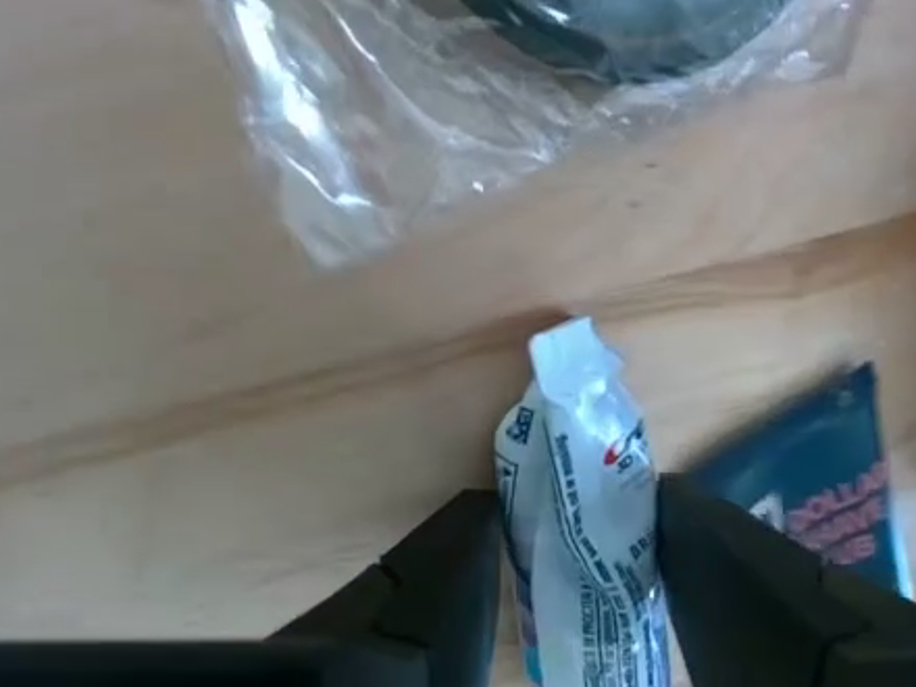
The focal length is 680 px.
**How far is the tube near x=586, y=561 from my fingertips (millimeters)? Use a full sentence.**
The tube near x=586, y=561 is located 14 mm from the end effector's fingertips.

